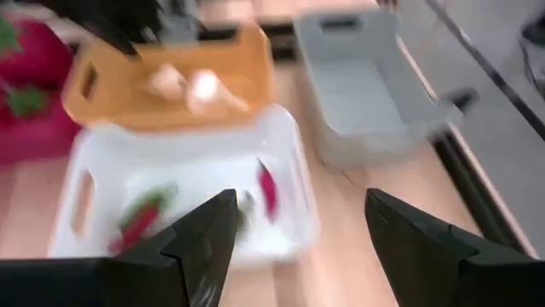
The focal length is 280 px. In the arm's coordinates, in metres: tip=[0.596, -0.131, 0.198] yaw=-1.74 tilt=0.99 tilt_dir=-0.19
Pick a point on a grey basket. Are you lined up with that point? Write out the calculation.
Grey basket: at (377, 112)
Spot straight below the gripper: (282, 291)
Offset right in the image ≈ 0.132 m
Offset up in the image ≈ 0.219 m
Image right, in the arm's axes = (cos(yaw), sin(yaw)) = (cos(-1.74), sin(-1.74)) = (-0.168, -0.986)
Image up, in the arm's axes = (-sin(yaw), cos(yaw)) = (0.986, -0.168)
Move = offset right × image right + offset up × image up = 0.132 × (-0.168, -0.986) + 0.219 × (0.986, -0.168) = (0.194, -0.167) m
Goal = tip + move = (0.596, -0.131) + (0.194, -0.167) = (0.790, -0.298) m
Distance to move = √(0.194² + (-0.167)²) = 0.256 m
Lined up (within 0.02 m)? 0.256 ≥ 0.02, so no
